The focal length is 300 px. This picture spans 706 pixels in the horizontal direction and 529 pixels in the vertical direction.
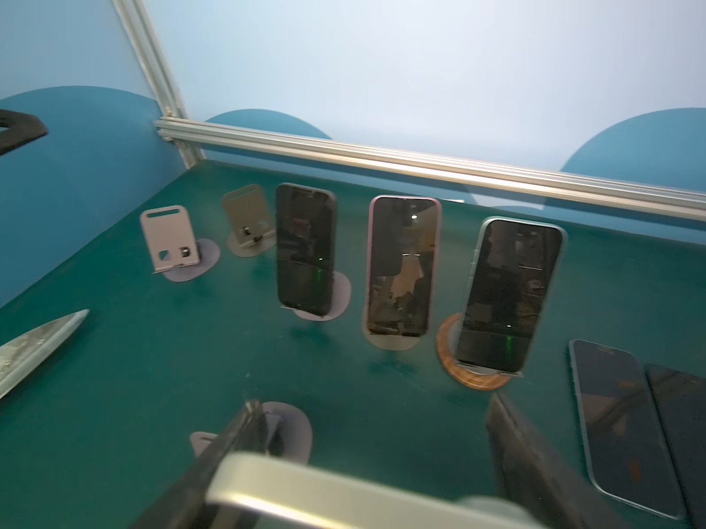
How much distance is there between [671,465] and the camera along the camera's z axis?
271 mm

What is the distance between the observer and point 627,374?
0.32 m

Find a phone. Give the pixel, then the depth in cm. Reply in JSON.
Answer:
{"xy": [334, 490], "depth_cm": 5.6}

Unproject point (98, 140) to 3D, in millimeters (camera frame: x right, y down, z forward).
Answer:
(-445, -205, 536)

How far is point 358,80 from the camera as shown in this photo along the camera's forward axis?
496 millimetres

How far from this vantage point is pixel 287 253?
0.35 meters

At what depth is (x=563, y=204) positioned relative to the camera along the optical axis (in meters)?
0.49

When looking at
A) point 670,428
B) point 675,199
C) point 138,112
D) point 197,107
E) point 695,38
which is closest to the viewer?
point 670,428

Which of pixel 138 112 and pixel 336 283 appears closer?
pixel 336 283

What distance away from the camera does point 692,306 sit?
0.38m

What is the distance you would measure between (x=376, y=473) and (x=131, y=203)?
63.1 cm

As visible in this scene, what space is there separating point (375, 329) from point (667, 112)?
0.49 metres

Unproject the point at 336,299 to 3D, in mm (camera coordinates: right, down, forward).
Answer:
(-21, 44, 421)

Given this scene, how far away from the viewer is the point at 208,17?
20.30 inches

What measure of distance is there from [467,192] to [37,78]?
70.0 cm

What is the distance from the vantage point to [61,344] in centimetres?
40.0

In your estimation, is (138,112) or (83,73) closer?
(83,73)

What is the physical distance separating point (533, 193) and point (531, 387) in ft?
0.94
